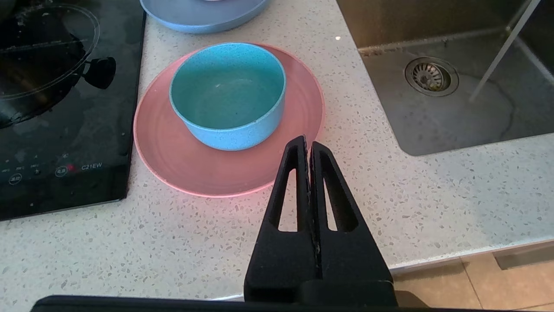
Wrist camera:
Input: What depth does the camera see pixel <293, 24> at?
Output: 0.345 m
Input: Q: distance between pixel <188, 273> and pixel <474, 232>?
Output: 0.227 m
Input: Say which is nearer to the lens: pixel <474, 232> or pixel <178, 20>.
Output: Pixel <474, 232>
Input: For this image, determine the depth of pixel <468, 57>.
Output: 0.579 m
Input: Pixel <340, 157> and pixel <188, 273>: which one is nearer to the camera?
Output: Pixel <188, 273>
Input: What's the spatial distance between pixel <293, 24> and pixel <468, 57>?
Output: 0.444 m
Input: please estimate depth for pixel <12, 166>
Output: 0.253 m
